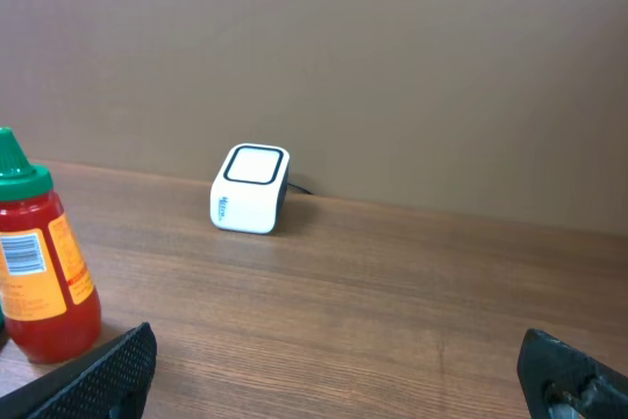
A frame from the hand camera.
(1) What is the separation between the fingertips and the bottle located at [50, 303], in cm? Tell me briefly.
Solution: My estimate: 27.7 cm.
